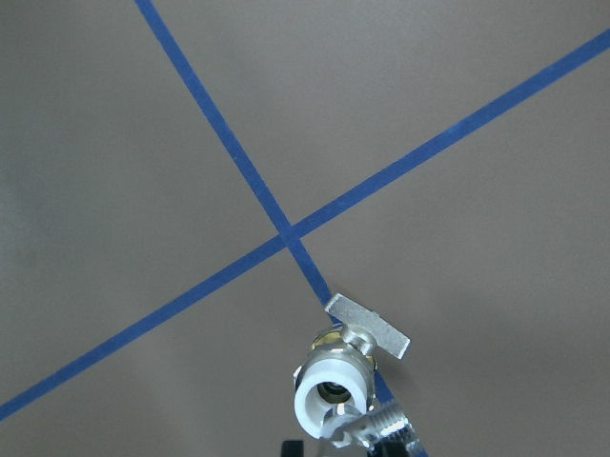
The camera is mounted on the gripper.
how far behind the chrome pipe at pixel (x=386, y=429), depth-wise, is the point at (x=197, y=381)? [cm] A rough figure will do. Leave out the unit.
15
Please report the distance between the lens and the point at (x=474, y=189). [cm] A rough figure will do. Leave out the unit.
28
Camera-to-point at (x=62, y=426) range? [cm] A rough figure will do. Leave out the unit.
33
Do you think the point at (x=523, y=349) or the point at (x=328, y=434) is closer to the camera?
point at (x=328, y=434)
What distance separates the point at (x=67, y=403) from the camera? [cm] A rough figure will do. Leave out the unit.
33
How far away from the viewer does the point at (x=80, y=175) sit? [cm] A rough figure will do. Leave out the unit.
32
